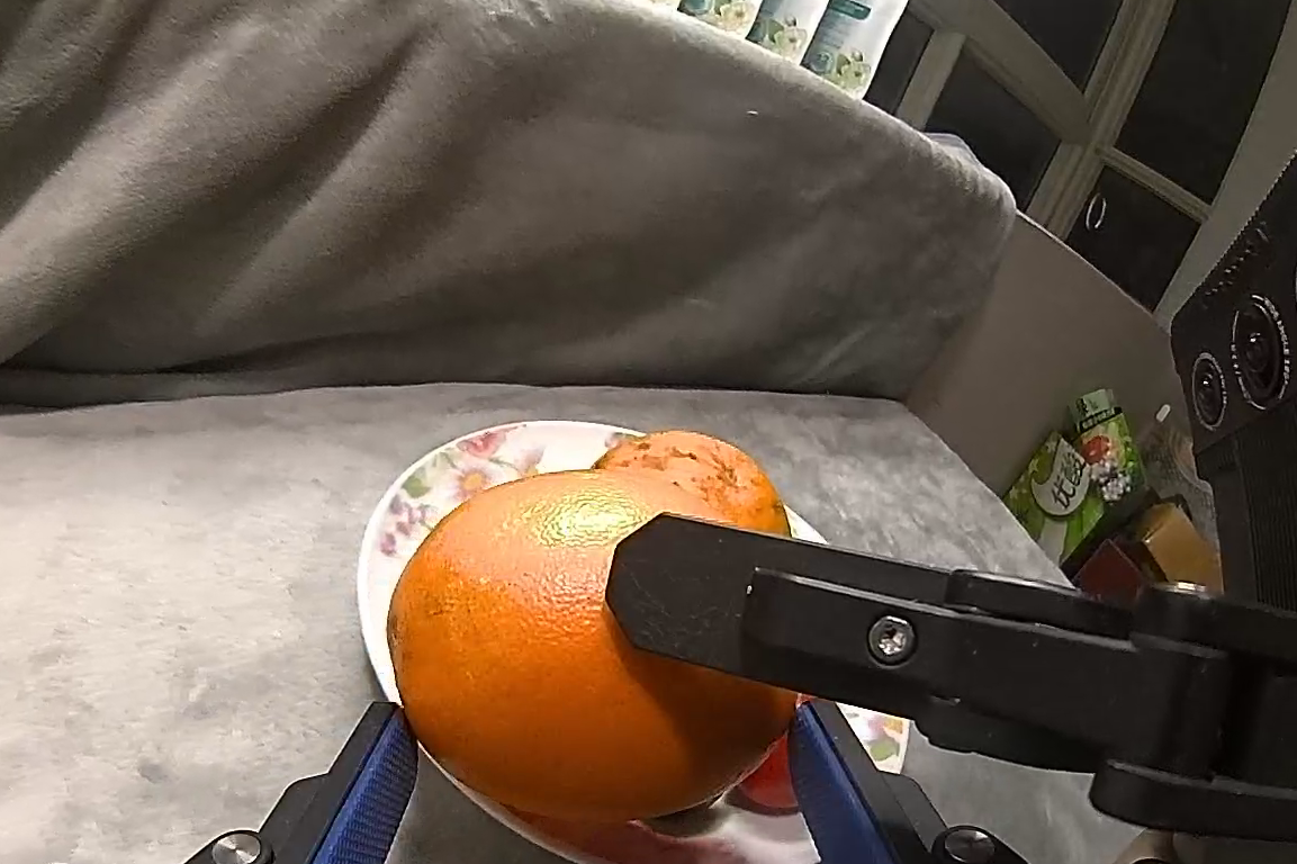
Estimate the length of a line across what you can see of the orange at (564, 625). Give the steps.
Actual span ≈ 6.0 cm
Endpoints: (502, 485), (649, 817)
Apparent span = √((649 − 502)² + (817 − 485)²) = 363 px
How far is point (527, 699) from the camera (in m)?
0.099
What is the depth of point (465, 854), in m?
0.159
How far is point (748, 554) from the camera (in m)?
0.087
